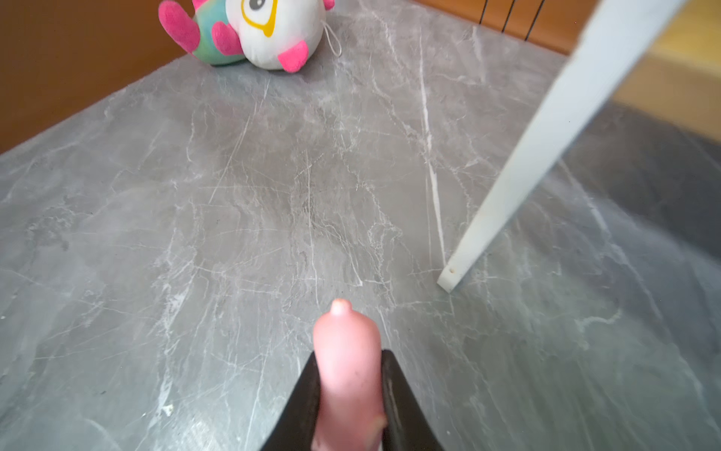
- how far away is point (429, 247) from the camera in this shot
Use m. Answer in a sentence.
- The distance from the camera to point (429, 247) is 0.208 m.
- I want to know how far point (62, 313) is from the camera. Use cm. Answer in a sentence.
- Along the camera's viewing axis, point (62, 313) is 21.0 cm out.
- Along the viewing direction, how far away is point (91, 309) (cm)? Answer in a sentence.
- Point (91, 309) appears at a camera distance of 20.9 cm.
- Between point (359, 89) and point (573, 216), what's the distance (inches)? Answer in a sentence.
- From point (359, 89) to point (573, 216) it is 9.8 in.
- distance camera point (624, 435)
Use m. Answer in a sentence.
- Measured from the camera, point (624, 435) is 0.145 m away.
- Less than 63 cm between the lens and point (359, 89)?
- Yes.
